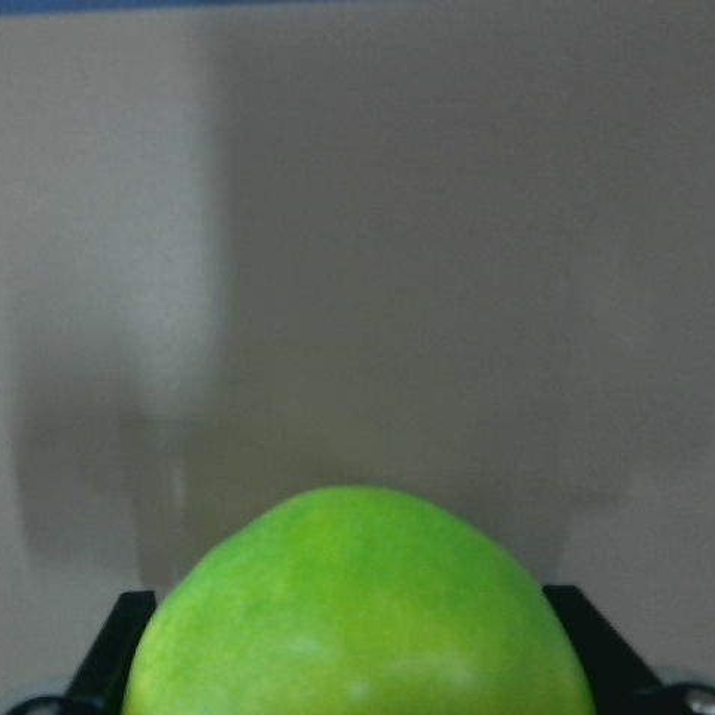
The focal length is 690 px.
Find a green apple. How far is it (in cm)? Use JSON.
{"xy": [358, 602], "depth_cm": 11.8}
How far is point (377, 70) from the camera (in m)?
0.13
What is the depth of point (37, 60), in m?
0.12
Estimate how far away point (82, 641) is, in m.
0.16
